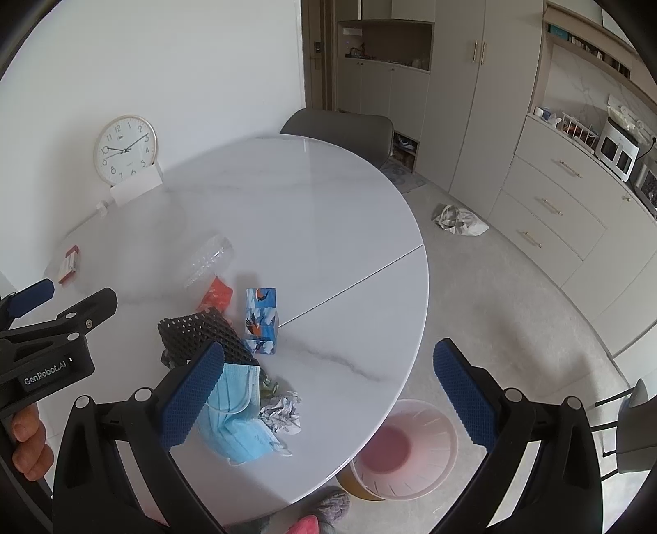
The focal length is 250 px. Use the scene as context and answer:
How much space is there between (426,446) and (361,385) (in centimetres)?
45.2

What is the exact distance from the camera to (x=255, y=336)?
35.7cm

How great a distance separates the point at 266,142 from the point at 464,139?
4.793ft

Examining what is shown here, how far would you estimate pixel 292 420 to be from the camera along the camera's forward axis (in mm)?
267

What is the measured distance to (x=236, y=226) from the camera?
1.808 feet

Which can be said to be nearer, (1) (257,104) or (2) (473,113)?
(1) (257,104)

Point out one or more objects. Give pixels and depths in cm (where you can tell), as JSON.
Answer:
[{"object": "cabinets", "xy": [554, 206]}, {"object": "crumpled bag", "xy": [458, 220], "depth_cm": 161.5}, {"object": "mask", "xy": [238, 423], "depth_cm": 23.5}, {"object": "pink bin", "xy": [405, 446], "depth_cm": 59.1}]

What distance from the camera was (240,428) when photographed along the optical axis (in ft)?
0.769

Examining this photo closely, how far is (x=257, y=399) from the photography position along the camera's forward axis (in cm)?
27.0

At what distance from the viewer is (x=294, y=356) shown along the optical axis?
0.364m

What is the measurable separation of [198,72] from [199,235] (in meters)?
0.620

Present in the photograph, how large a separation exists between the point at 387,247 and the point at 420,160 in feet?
6.112

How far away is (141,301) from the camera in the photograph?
0.421 meters

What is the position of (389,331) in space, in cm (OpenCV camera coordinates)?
(9.9, 9.7, 38.7)

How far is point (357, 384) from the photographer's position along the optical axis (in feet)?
1.099

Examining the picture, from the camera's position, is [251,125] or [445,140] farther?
[445,140]

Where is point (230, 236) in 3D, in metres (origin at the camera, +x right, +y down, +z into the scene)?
(-0.217, -0.075, 0.530)

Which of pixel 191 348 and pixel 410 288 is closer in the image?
pixel 191 348
